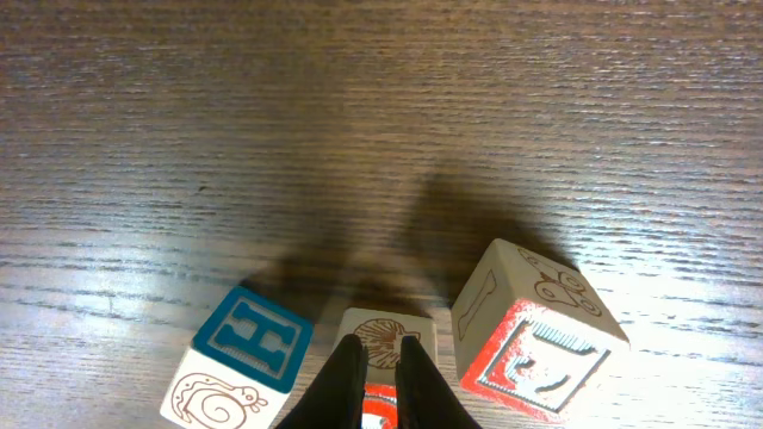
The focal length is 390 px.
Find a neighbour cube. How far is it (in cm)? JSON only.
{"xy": [539, 334], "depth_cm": 8.7}
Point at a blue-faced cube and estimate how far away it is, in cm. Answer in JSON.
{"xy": [229, 391], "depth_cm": 10.3}
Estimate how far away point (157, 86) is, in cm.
10.6
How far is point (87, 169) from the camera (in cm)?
11.8
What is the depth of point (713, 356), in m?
0.120
